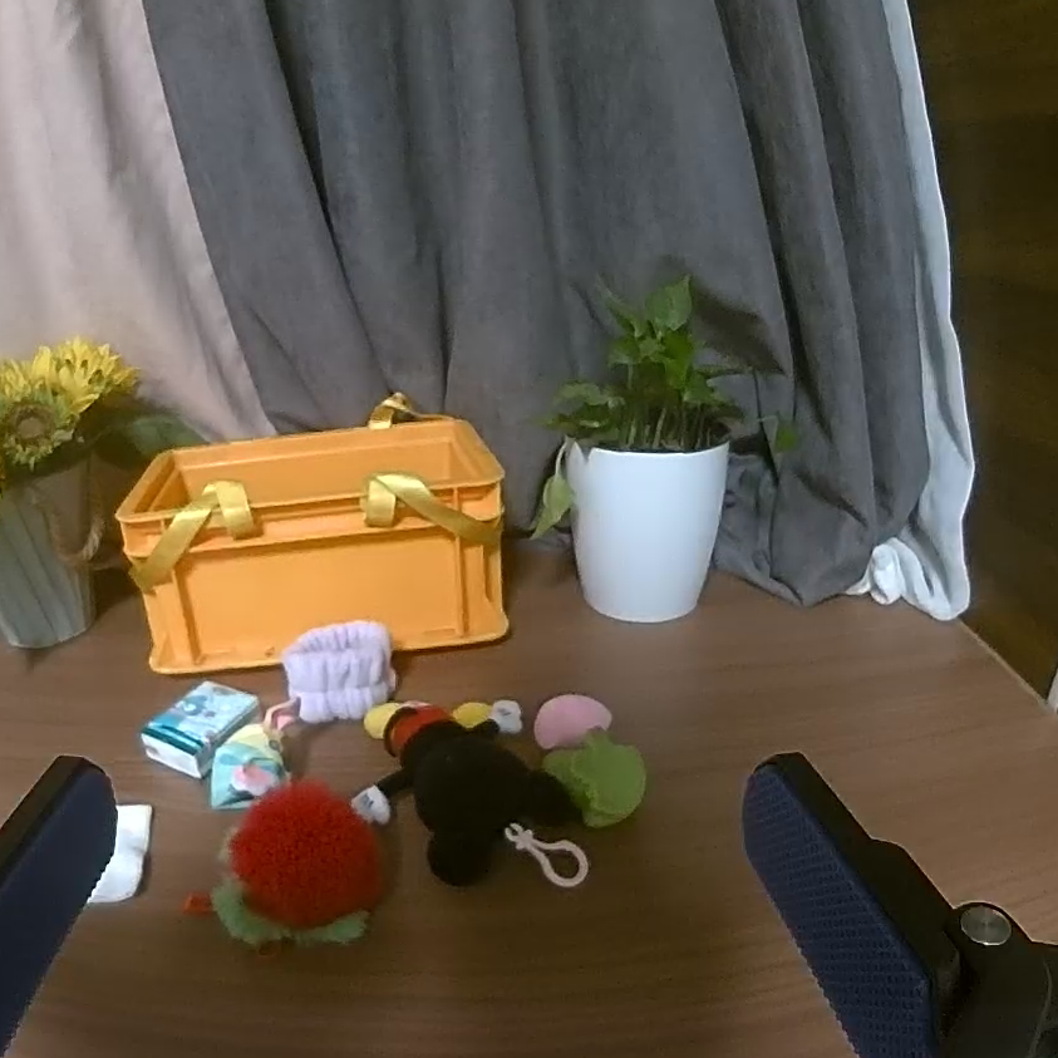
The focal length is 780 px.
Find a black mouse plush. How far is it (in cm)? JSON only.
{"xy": [471, 788], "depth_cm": 40.5}
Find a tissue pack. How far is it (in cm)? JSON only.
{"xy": [197, 728], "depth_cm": 48.6}
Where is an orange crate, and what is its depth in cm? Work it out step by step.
Pixel: (320, 554)
Edges: (127, 560), (503, 520)
Size in the image = sqrt((503 - 127)^2 + (560 - 520)^2) = 378 px
Actual size ≈ 28.2 cm
Depth = focal length * actual size / size in the image = 780 * 28.2 / 378 = 58.2 cm
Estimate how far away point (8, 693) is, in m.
0.58
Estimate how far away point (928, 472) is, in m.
0.57
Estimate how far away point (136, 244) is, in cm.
65.6
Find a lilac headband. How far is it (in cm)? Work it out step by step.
Pixel: (340, 669)
Edges: (285, 679), (395, 667)
Size in the image = sqrt((395 - 285)^2 + (679 - 667)^2) = 111 px
Actual size ≈ 7.7 cm
Depth = focal length * actual size / size in the image = 780 * 7.7 / 111 = 54.1 cm
